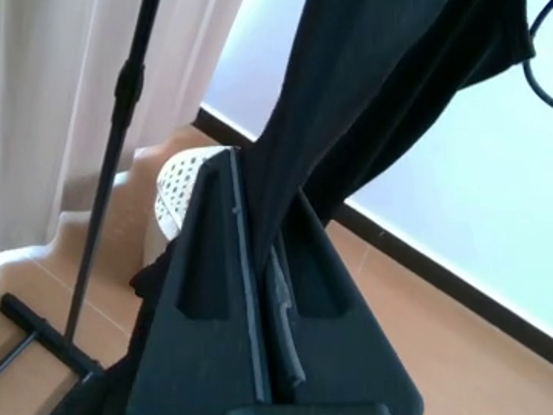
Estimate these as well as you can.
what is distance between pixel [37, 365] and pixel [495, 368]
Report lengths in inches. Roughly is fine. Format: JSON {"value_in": 53}
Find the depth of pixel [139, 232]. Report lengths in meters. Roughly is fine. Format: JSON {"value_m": 1.45}
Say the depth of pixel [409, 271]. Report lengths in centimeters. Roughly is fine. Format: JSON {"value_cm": 179}
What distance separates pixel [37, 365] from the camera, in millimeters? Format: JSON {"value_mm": 1093}
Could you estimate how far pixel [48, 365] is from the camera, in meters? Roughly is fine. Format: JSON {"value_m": 1.10}
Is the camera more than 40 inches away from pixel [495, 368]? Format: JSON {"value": true}
